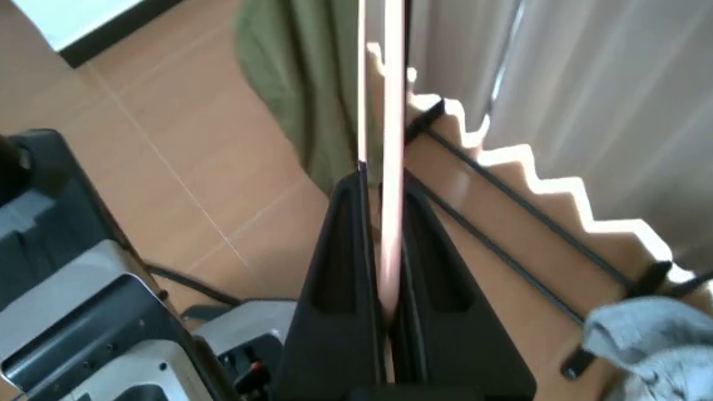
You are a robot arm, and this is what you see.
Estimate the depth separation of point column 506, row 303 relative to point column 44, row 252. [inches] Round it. 24 inches
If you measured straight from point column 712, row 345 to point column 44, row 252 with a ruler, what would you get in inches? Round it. 31 inches
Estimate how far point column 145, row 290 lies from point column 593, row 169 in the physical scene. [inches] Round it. 42 inches
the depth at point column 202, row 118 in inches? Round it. 58 inches
